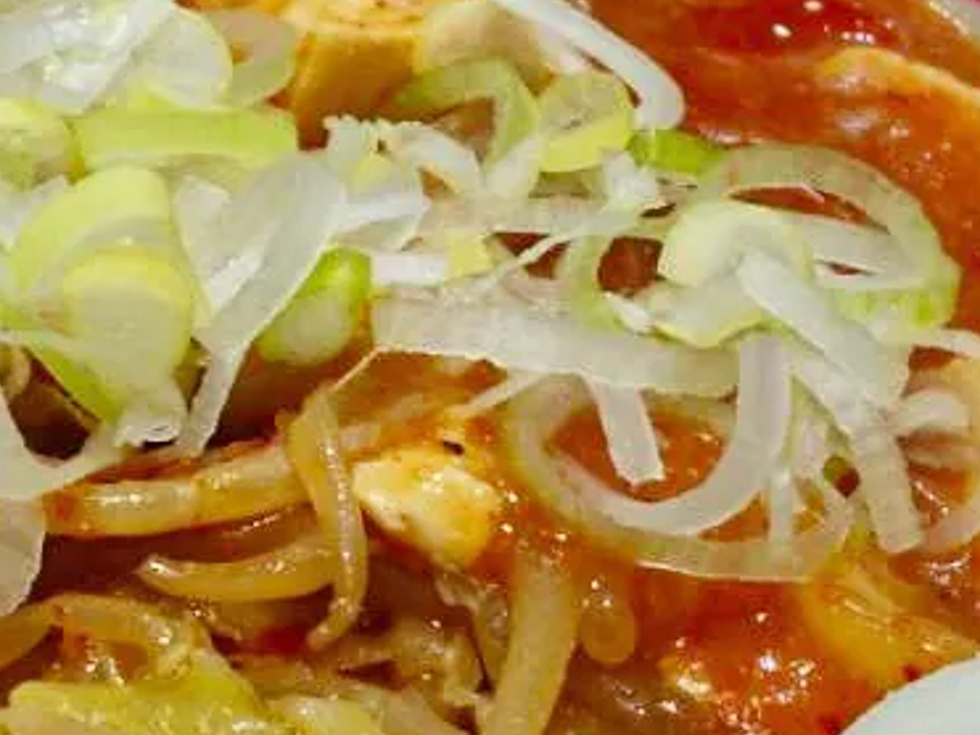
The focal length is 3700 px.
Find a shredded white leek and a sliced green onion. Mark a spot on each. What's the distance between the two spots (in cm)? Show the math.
Shredded white leek: at (241, 244), depth ≈ 26.5 cm
Sliced green onion: at (183, 136), depth ≈ 26.7 cm
Offset in the image plane ≈ 0.9 cm
Depth offset = 26.7 − 26.5 = 0.2 cm
Straight-line distance = √(offset in the image plane² + depth offset²) = √(0.9² + 0.2²) = 0.9 cm
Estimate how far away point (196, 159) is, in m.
0.268
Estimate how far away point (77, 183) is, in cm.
26.3
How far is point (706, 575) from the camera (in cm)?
26.2
